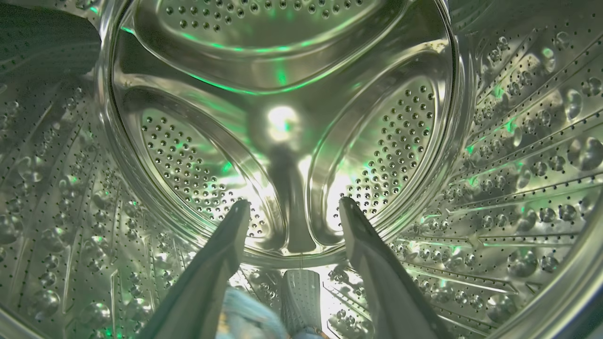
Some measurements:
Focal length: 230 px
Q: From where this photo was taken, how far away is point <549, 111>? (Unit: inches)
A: 9 in, roughly.
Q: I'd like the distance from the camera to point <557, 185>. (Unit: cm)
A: Depth: 22 cm.
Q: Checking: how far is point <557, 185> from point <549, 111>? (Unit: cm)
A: Around 8 cm, point to point.
